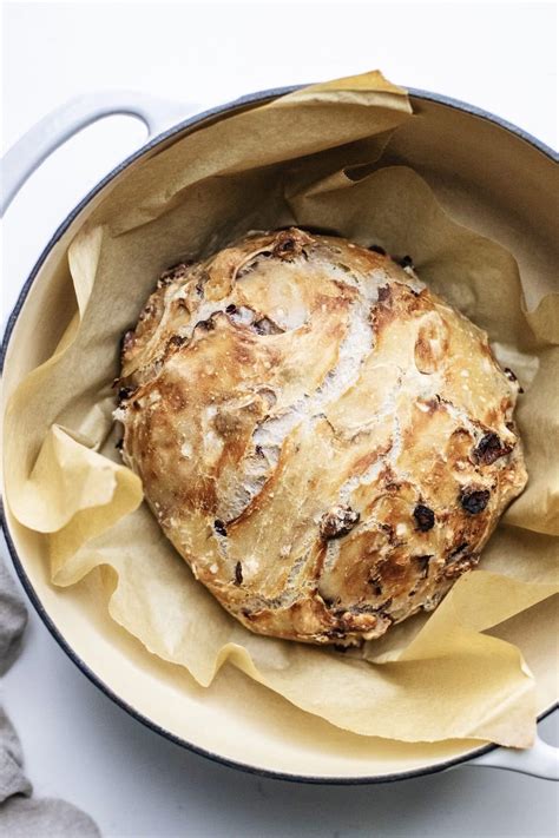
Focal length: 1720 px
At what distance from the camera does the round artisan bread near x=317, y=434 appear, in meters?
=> 0.787 m
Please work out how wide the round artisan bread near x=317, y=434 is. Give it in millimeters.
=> 195 mm
